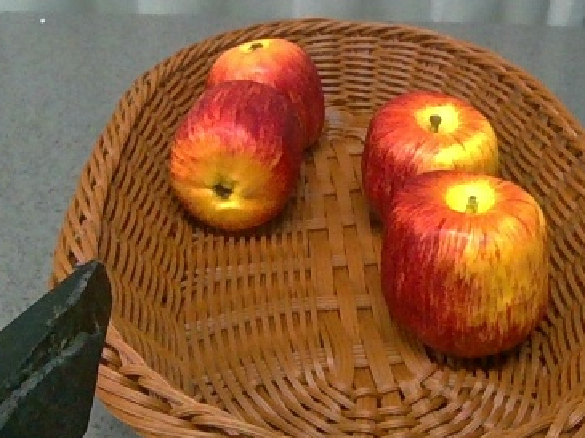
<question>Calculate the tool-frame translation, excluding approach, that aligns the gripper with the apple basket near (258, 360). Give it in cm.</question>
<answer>It's 3.0 centimeters left and 13.9 centimeters down.</answer>
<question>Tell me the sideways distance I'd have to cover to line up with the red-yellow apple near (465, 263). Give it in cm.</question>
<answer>From here, 4.7 centimeters right.</answer>
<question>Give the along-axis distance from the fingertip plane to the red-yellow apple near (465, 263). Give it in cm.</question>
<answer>I'd say 9.8 centimeters.</answer>
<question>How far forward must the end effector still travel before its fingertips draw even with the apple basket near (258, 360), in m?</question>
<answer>Roughly 0.102 meters ahead of the tips.</answer>
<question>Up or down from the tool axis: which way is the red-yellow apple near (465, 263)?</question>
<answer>It's down.</answer>
